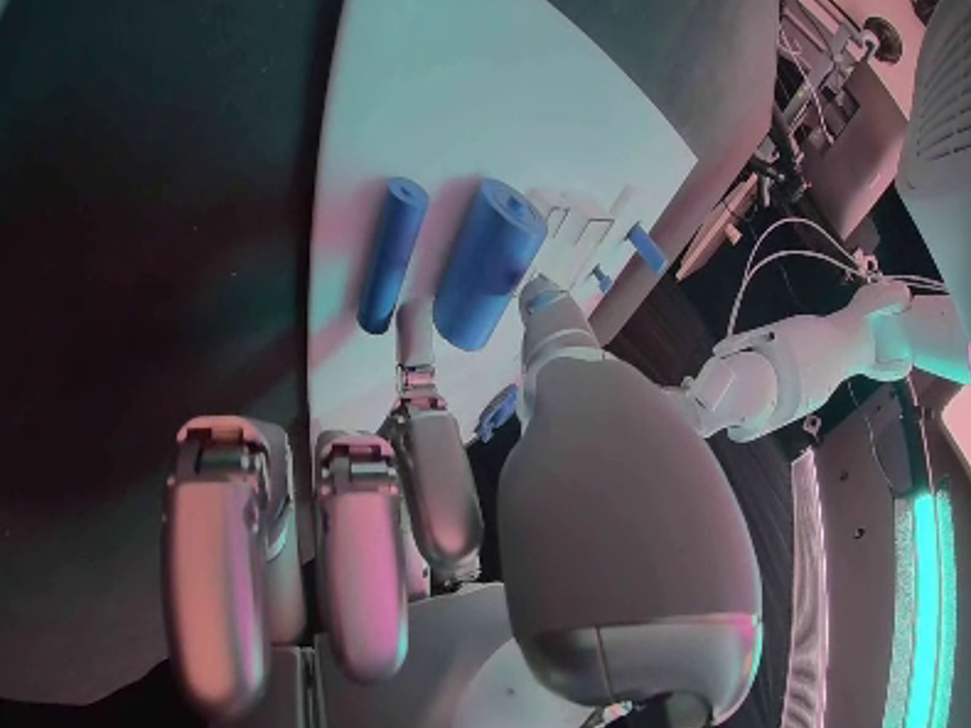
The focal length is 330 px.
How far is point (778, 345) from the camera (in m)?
0.31
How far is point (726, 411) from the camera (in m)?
0.33
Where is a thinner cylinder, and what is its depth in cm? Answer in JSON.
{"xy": [394, 252], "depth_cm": 10.0}
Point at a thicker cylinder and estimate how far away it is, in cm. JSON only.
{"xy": [490, 264], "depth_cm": 12.7}
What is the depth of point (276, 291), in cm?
9.9
